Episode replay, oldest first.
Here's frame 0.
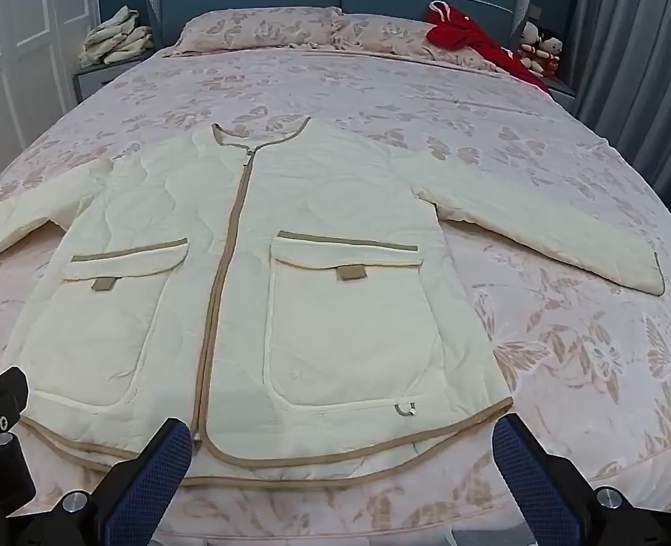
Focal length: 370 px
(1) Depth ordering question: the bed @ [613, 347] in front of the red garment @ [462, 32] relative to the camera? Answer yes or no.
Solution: Yes
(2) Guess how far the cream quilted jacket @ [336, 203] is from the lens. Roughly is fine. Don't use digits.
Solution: Nineteen inches
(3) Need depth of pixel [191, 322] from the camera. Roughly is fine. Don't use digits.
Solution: Thirteen inches
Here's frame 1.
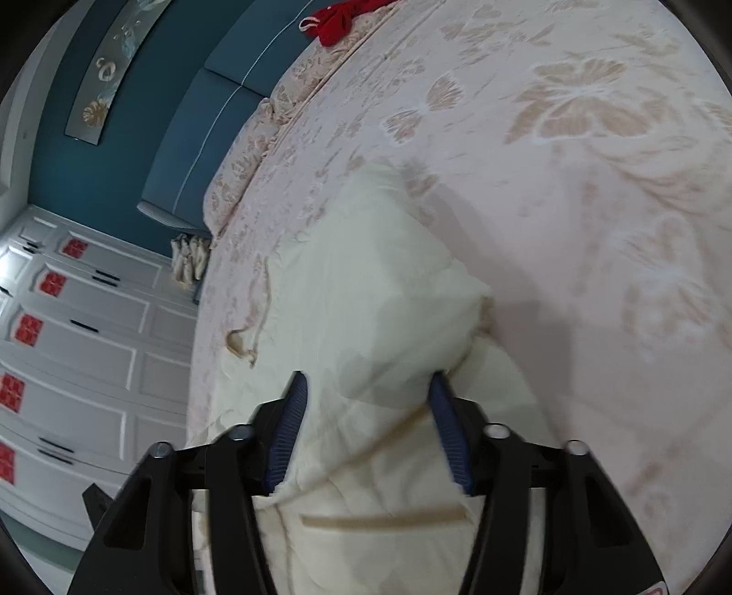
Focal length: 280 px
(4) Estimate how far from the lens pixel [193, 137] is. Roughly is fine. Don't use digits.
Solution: Forty-five inches
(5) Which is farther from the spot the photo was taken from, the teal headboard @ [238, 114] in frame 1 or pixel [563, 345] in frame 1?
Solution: The teal headboard @ [238, 114] in frame 1
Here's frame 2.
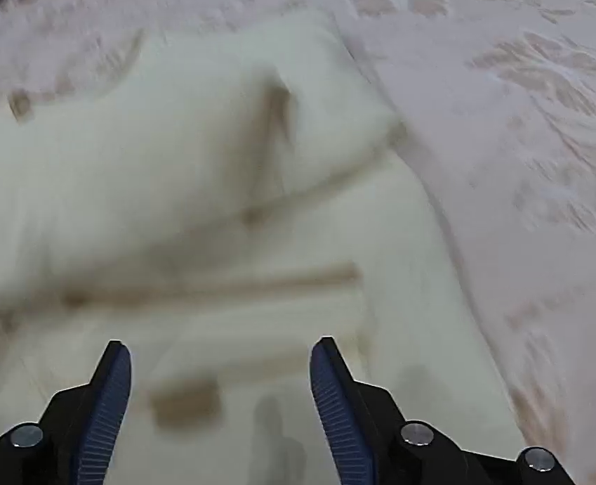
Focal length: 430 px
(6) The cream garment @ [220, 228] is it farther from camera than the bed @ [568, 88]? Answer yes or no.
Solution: No
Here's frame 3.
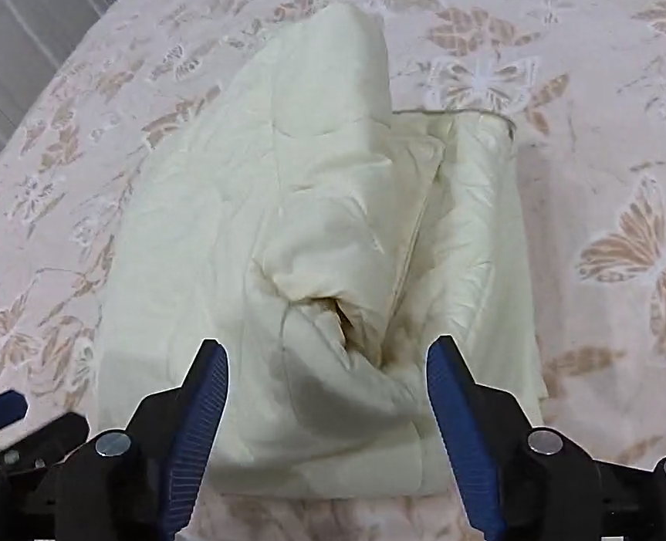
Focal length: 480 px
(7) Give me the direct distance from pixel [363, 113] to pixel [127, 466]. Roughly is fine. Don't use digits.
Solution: Seven inches
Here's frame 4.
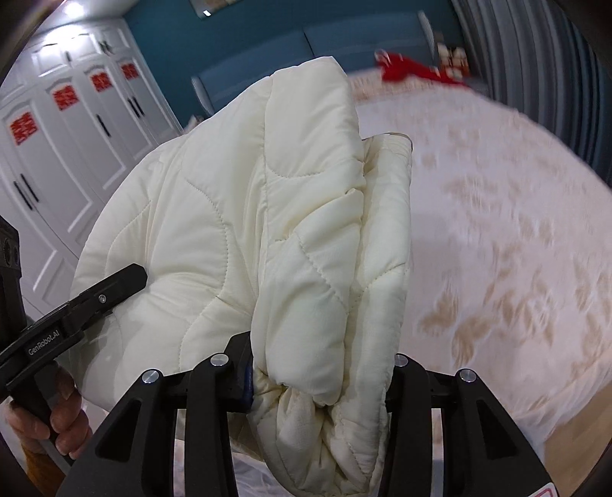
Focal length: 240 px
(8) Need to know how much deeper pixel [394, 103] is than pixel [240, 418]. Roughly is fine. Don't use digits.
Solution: Thirty-five inches
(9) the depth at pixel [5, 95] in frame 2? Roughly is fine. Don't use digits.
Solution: Twenty inches
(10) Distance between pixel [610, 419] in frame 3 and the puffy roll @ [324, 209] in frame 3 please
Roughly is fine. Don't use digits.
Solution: Eight inches
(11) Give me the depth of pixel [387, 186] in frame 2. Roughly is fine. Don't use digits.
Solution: Nine inches
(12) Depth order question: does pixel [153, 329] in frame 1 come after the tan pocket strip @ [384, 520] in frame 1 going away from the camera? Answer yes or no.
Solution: Yes
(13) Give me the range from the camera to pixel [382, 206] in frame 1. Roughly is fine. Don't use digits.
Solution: Seven inches
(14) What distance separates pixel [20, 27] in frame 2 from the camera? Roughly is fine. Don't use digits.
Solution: Thirty inches
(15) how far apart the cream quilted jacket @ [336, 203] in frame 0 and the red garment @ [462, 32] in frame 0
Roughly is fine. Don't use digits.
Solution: Fifty-four inches
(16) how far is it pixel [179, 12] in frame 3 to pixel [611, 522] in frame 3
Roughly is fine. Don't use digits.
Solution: Thirty-eight inches
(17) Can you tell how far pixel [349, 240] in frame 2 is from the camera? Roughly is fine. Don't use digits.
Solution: Eight inches
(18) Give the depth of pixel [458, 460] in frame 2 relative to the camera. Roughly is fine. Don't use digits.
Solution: Three inches
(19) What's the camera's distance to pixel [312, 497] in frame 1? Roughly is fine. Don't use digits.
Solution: Seven inches
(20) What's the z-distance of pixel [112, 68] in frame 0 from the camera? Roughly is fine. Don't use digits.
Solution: Fifty-seven inches
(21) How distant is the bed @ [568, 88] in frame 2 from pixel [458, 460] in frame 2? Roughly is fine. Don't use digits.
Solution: Thirteen inches
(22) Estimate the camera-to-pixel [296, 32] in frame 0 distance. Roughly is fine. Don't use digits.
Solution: Fifty inches
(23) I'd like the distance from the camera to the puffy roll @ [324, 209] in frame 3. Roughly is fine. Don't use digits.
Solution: Seven inches
